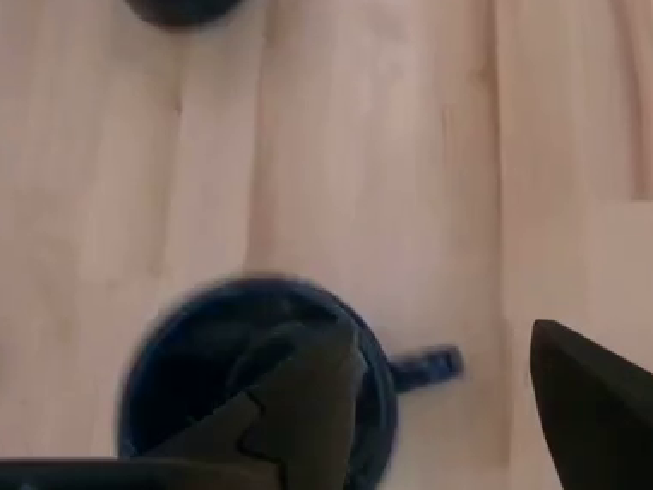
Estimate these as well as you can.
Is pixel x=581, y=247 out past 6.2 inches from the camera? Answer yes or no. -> yes
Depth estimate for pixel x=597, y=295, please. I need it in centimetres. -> 27.1 centimetres
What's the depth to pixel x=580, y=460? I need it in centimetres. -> 8.2 centimetres
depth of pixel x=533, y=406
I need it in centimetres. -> 26.4 centimetres
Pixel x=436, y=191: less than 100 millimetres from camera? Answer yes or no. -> no
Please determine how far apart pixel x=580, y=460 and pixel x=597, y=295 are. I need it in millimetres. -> 214 millimetres
